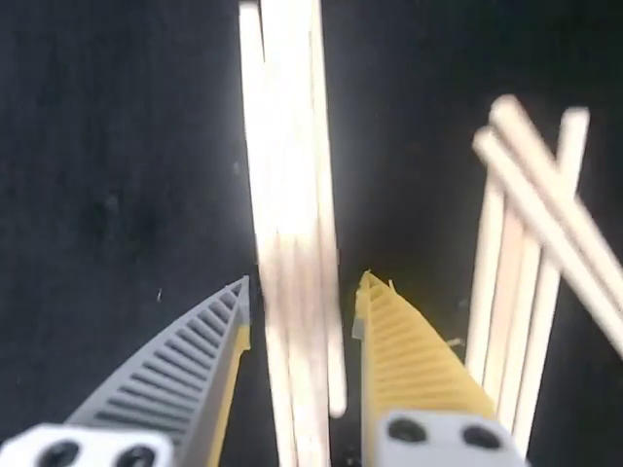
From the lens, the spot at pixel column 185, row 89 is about 0.105 meters away.
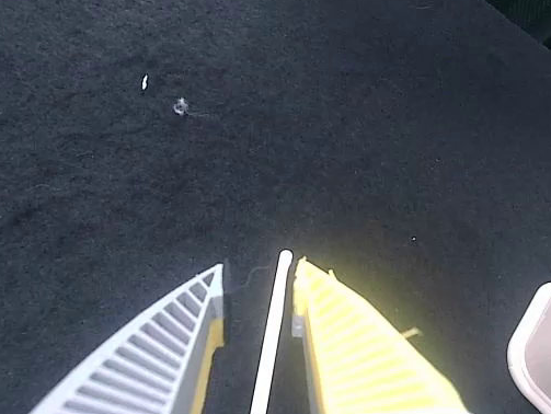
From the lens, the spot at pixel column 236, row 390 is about 0.184 meters away.
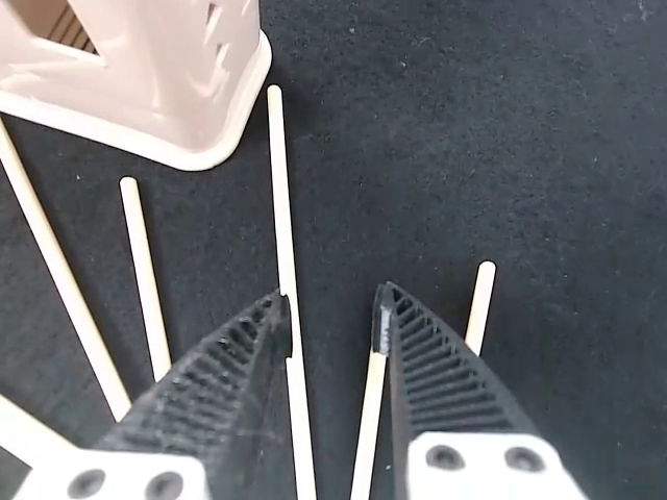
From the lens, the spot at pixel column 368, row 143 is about 0.195 meters away.
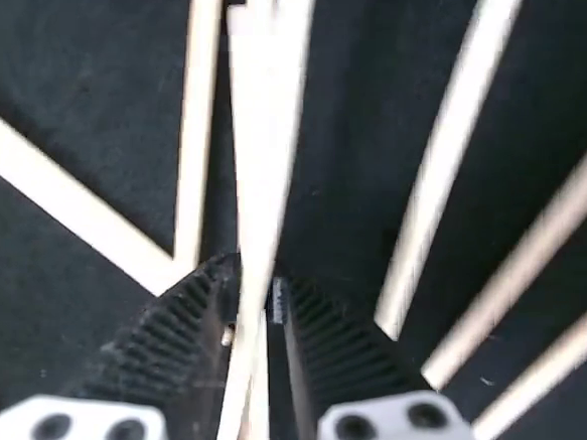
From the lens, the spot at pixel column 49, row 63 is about 0.109 meters away.
